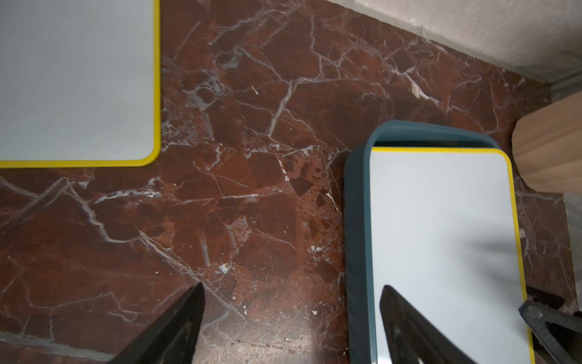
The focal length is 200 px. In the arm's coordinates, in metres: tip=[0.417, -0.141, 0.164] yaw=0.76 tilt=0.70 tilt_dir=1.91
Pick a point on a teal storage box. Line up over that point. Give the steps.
Teal storage box: at (357, 237)
Where the gripper would land: (248, 248)
Error right in the picture ≈ 0.113 m
Error up in the picture ≈ 0.013 m
Picture right, in the arm's axes = (cos(yaw), sin(yaw)) = (cos(0.76), sin(0.76)) = (0.725, 0.689)
Picture up, in the arm's axes = (-sin(yaw), cos(yaw)) = (-0.689, 0.725)
Move = error right * picture right + error up * picture up = 0.113 * (0.725, 0.689) + 0.013 * (-0.689, 0.725) = (0.073, 0.087) m
Goal = tip + move = (0.417, -0.141) + (0.073, 0.087) = (0.490, -0.054) m
Distance to move = sqrt(0.073^2 + 0.087^2) = 0.114 m
Already lined up (within 0.02 m)? 0.114 >= 0.02, so no
